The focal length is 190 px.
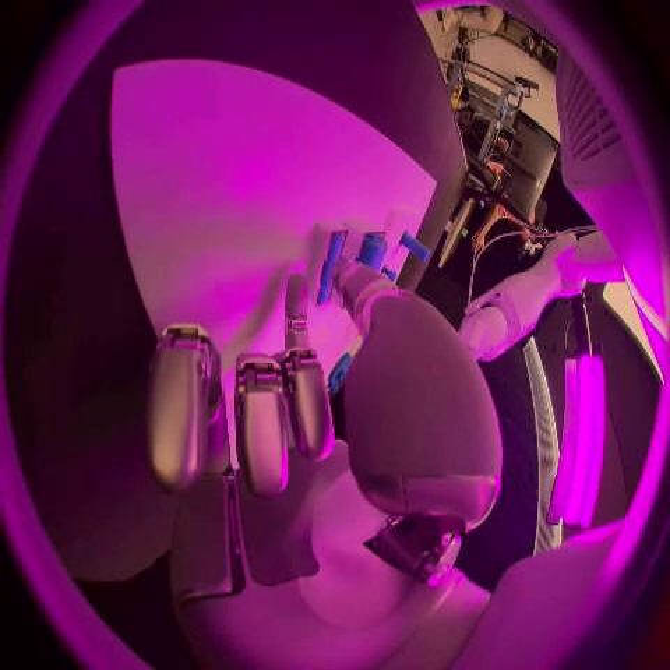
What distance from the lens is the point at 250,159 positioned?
68 mm

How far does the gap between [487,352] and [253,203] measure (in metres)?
0.416

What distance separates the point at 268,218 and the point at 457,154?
0.448 metres

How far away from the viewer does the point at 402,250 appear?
29.4 cm

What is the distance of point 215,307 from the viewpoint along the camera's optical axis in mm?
95

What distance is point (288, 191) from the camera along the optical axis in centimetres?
9.3

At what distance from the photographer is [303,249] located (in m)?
0.126

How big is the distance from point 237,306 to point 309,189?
73 mm

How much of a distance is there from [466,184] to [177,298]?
0.817 meters

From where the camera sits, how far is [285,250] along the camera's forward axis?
115 mm

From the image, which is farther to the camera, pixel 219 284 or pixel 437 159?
pixel 437 159

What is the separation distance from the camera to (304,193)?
0.101 meters

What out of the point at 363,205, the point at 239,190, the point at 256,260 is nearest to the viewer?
the point at 239,190

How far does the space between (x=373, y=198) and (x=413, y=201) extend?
11.7 centimetres

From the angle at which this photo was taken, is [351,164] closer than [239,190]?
No

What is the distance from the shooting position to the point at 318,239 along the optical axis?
131 millimetres

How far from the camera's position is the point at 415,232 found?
0.986 ft

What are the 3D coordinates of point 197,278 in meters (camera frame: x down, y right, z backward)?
(-0.022, -0.066, -0.078)

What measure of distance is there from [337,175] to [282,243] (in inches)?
2.11

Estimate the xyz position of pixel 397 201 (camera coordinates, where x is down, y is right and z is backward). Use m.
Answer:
(-0.122, 0.077, -0.190)

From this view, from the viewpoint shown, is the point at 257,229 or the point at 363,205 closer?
the point at 257,229

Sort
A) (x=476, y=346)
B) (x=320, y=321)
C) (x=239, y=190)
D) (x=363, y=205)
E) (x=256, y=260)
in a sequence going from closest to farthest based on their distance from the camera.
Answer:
(x=239, y=190), (x=256, y=260), (x=363, y=205), (x=320, y=321), (x=476, y=346)

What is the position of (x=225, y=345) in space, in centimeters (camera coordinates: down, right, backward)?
(0.7, -7.0, -11.4)
